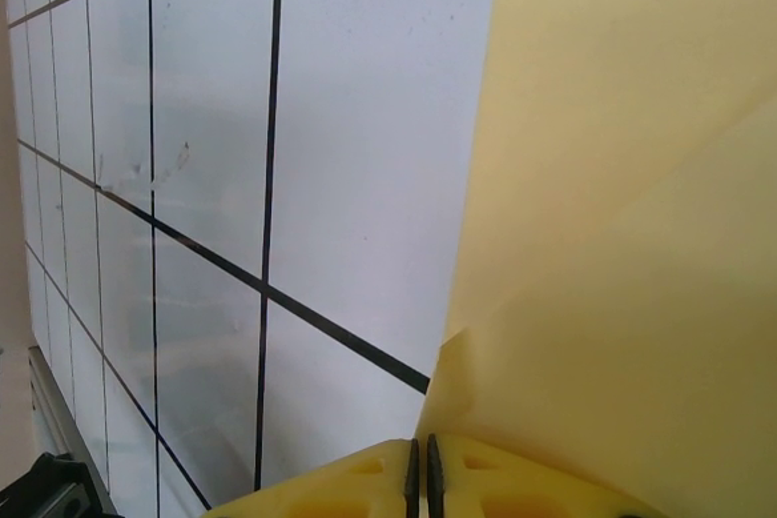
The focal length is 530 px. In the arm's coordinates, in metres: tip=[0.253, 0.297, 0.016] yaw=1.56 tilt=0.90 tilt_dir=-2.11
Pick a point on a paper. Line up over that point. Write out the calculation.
Paper: pixel (655, 277)
Where the gripper would land: (453, 453)
Offset right in the picture: about 0.039 m
Offset up in the picture: about 0.034 m
Picture right, in the arm's axes = (cos(yaw), sin(yaw)) = (cos(1.56), sin(1.56)) = (0.011, 1.000)
Picture up, in the arm's axes = (-sin(yaw), cos(yaw)) = (-1.000, 0.011)
Move = offset right * picture right + offset up * picture up = 0.039 * (0.011, 1.000) + 0.034 * (-1.000, 0.011) = (-0.034, 0.039) m
New position = tip + move = (0.253, 0.297) + (-0.034, 0.039) = (0.219, 0.336) m
Distance to move = sqrt((-0.034)^2 + 0.039^2) = 0.052 m
Lined up before the move (within 0.02 m)? 0.052 >= 0.02, so no
